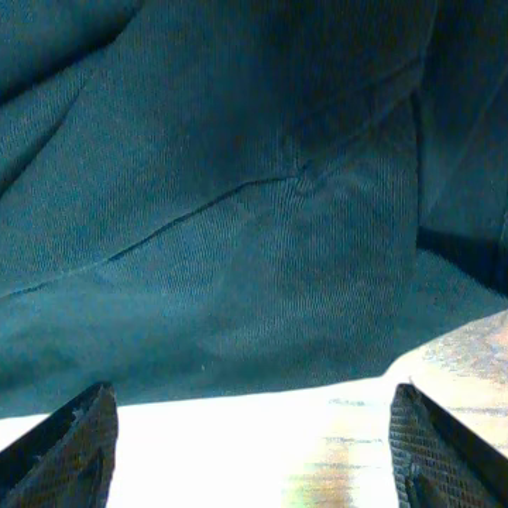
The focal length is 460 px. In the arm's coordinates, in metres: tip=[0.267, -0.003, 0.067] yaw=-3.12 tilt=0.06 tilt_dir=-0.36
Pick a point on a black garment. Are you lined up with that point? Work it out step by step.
Black garment: at (184, 199)
Spot straight below the gripper: (266, 273)
Gap right in the picture ≈ -0.027 m
Gap up in the picture ≈ 0.026 m
Picture right, in the arm's axes = (cos(yaw), sin(yaw)) = (cos(-3.12), sin(-3.12)) = (-1.000, -0.022)
Picture up, in the arm's axes = (-sin(yaw), cos(yaw)) = (0.022, -1.000)
Move = gap right * picture right + gap up * picture up = -0.027 * (-1.000, -0.022) + 0.026 * (0.022, -1.000) = (0.028, -0.025) m
Goal = tip + move = (0.267, -0.003) + (0.028, -0.025) = (0.295, -0.028) m
Distance to move = sqrt(0.028^2 + (-0.025)^2) = 0.038 m
Lined up (within 0.02 m)? 0.038 >= 0.02, so no
